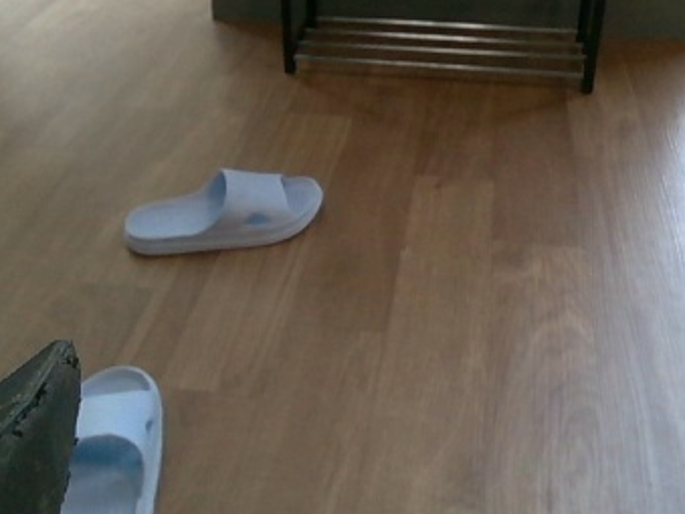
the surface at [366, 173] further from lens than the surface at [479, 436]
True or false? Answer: true
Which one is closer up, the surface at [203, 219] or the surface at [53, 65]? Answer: the surface at [203, 219]
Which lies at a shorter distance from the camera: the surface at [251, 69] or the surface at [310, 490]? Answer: the surface at [310, 490]
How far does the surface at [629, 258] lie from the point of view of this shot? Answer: 938 mm
